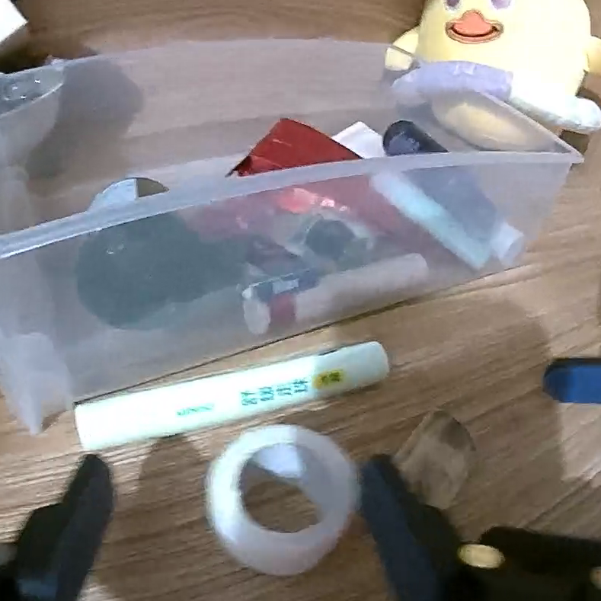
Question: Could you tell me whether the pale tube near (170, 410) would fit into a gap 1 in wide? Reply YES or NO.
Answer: YES.

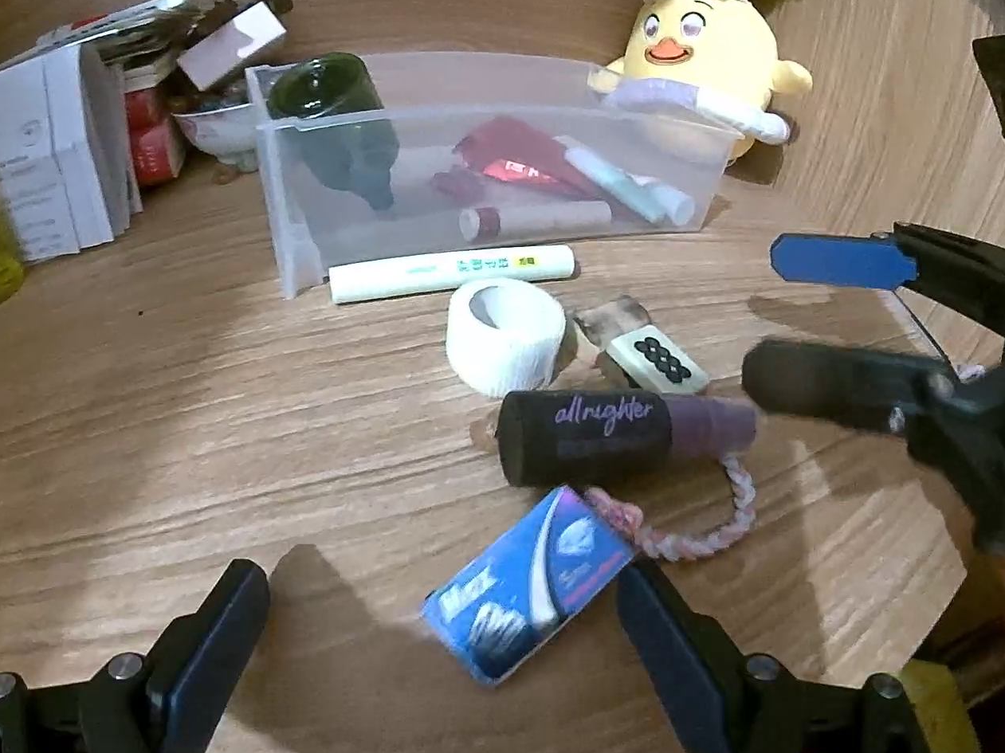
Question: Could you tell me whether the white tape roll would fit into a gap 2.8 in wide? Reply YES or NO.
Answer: YES.

